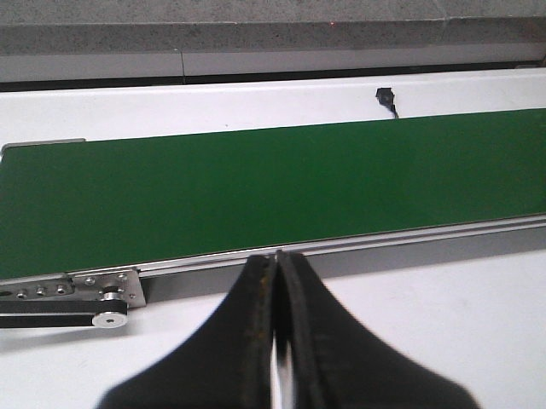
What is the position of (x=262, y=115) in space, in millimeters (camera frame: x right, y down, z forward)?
(-16, -97, 576)

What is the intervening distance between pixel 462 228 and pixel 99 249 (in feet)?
1.054

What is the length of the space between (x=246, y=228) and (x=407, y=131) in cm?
22.0

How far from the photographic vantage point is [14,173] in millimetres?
394

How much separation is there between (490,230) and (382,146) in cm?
13.2

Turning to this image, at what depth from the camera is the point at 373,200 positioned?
0.399 m

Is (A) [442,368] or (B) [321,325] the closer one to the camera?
(B) [321,325]

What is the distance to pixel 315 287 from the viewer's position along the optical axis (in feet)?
0.316

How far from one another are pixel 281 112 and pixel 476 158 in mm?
256

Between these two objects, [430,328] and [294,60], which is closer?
[430,328]

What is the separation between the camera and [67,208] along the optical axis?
0.372 meters

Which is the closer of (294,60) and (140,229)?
(140,229)

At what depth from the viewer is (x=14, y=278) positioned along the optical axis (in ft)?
1.064

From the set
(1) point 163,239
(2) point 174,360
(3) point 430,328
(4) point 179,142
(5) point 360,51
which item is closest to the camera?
(2) point 174,360

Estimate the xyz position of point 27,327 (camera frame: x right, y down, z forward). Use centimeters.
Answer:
(-19.5, 11.3, 33.5)

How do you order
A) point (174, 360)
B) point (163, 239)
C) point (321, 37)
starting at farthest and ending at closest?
1. point (321, 37)
2. point (163, 239)
3. point (174, 360)

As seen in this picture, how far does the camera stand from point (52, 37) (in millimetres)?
524

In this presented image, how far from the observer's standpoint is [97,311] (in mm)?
335

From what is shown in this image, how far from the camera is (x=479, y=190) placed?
0.416 meters

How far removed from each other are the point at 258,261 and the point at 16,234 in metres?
0.318

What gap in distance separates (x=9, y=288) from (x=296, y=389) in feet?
1.077

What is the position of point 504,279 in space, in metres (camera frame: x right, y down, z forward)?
(0.236, 0.096, 0.432)

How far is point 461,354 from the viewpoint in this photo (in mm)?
378
